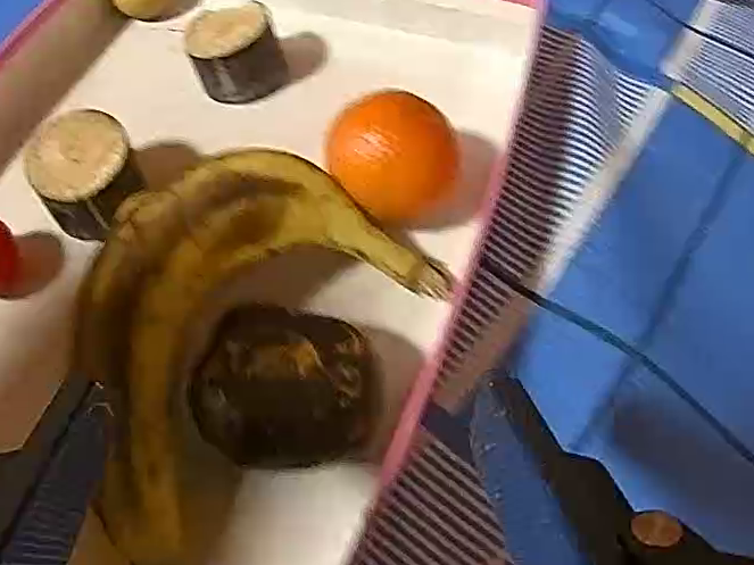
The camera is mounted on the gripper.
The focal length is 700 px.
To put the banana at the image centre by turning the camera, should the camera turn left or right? left
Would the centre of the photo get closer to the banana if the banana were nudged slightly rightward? yes
